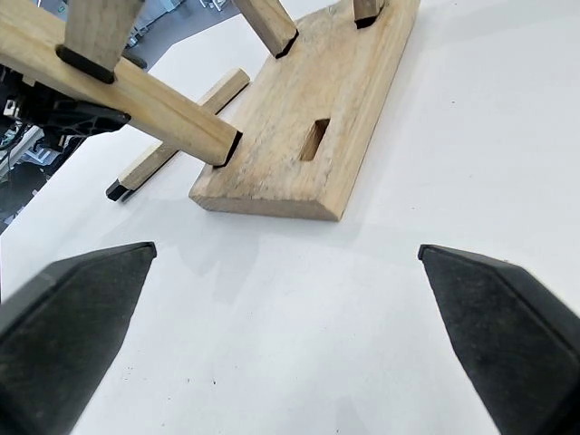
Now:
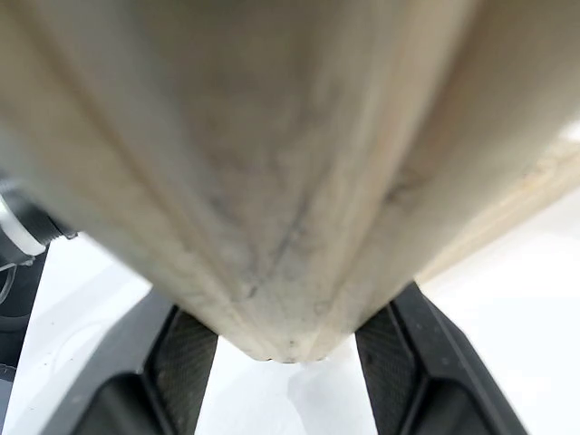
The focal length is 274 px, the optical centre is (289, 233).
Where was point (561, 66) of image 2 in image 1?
out of view
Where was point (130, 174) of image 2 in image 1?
out of view
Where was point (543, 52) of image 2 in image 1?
out of view
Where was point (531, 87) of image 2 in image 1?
out of view
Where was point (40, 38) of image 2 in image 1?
out of view
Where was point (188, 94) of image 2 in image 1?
out of view
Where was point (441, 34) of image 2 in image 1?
out of view
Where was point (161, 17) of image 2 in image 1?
out of view
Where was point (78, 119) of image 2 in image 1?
out of view
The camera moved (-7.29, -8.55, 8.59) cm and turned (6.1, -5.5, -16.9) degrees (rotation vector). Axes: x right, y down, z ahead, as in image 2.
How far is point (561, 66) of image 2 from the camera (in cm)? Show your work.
Same point in image 1: out of view, so can't triangulate
Estimated depth ≈ 3.4 cm
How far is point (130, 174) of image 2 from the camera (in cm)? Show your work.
Same point in image 1: out of view, so can't triangulate
Estimated depth ≈ 4.4 cm
